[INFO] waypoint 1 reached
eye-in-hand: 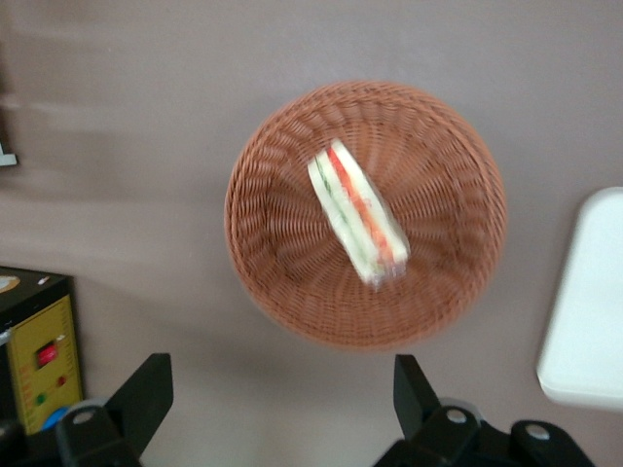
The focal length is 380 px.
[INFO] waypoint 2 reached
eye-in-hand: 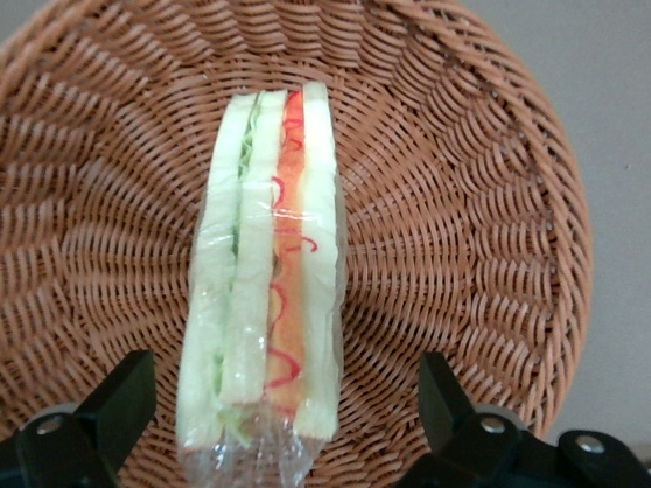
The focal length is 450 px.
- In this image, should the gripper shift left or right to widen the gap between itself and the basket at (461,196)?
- Left
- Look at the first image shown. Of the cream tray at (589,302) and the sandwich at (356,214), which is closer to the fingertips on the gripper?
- The sandwich
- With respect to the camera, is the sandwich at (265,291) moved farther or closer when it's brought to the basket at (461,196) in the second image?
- Farther
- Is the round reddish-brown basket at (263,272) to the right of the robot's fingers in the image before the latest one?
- No
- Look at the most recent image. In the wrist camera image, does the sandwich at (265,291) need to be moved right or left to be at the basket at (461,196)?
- Right
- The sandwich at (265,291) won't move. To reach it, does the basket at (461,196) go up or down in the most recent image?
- Down
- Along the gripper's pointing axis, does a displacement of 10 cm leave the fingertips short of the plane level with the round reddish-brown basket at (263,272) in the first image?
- Yes
